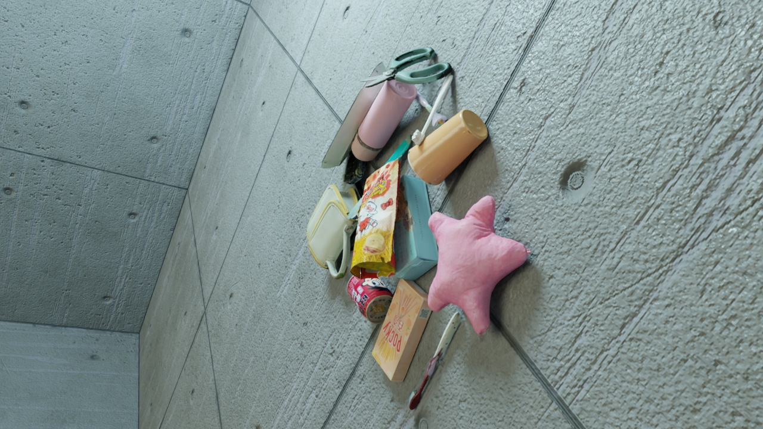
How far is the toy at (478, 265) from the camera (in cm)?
78.2
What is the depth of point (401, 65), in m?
0.999
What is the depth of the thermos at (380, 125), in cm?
111.1
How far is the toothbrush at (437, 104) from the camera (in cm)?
94.3
